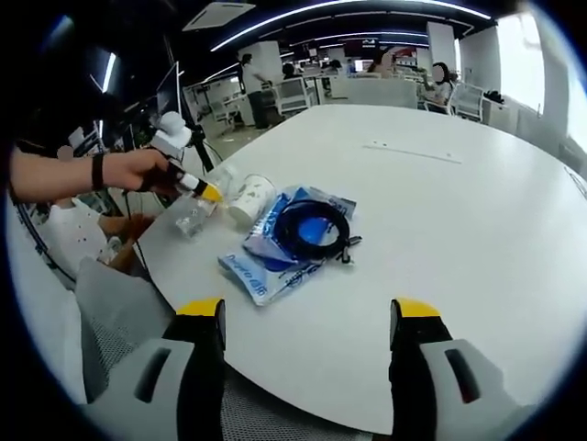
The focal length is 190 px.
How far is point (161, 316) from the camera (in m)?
0.231
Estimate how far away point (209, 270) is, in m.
0.288
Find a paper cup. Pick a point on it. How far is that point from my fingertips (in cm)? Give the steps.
Where the fingertips would meet: pixel (318, 294), depth ≈ 12.8 cm
Paper cup: pixel (258, 192), depth ≈ 33.6 cm
Forward = object depth − fingertip depth = 33.6 − 12.8 = 20.8 cm
Right of the fingertips ≈ -8.9 cm
Down from the fingertips ≈ -9.5 cm
Distance = √(forward² + right² + down²) = √(20.8² + (-8.9)² + (-9.5)²) = 24.5 cm
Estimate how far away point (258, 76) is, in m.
3.190
